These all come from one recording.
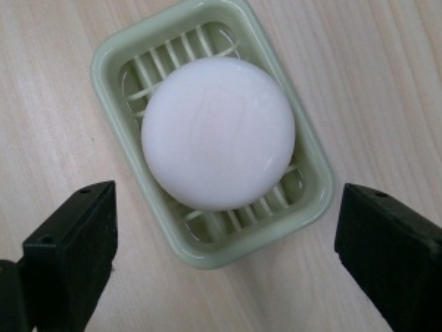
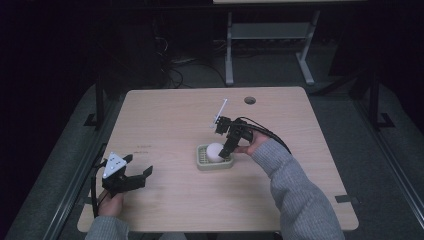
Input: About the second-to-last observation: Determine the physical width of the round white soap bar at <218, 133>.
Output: 6.4 centimetres
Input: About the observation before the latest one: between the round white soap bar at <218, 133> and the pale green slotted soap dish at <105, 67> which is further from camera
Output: the pale green slotted soap dish
